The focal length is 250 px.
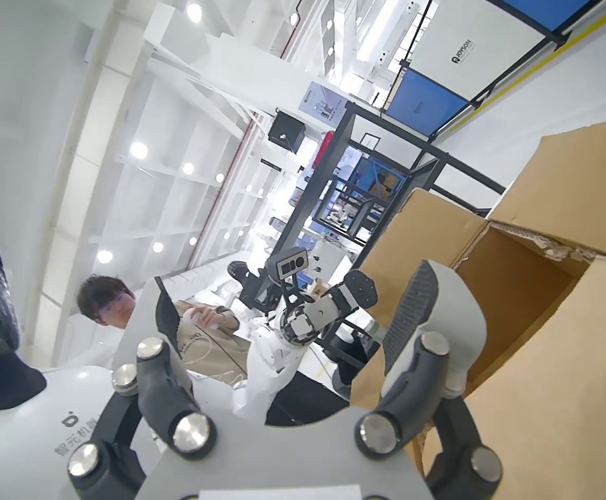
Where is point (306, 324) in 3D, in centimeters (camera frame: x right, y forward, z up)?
(0.3, 37.9, -11.4)

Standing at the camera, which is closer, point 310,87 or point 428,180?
point 428,180

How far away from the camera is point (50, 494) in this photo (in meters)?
0.255

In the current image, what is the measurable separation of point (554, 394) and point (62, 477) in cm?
51.5

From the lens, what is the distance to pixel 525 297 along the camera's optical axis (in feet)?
1.150

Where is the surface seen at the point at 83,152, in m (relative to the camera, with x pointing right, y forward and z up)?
(-2.778, 2.987, 1.225)

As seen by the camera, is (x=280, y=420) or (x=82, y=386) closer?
(x=82, y=386)

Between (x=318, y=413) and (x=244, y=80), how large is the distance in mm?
3972

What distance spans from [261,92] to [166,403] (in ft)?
13.192

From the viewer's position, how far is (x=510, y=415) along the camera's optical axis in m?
0.181

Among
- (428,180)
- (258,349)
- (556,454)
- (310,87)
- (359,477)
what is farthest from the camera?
(310,87)

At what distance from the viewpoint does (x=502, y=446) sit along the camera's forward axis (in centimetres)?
17.3

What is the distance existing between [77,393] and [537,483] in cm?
54.7

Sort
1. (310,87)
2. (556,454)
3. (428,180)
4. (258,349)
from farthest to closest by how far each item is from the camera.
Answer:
1. (310,87)
2. (428,180)
3. (258,349)
4. (556,454)

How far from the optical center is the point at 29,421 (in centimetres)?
29.7

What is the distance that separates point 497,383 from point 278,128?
12.005 feet

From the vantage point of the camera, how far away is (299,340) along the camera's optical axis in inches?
16.63

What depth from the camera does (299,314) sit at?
1.264ft

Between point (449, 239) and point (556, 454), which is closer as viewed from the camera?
point (556, 454)

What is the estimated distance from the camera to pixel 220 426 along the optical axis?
6.5cm

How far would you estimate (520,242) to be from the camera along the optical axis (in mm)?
318

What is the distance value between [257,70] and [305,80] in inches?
28.74

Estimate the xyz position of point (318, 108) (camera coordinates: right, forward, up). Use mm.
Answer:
(189, 3158, 1796)
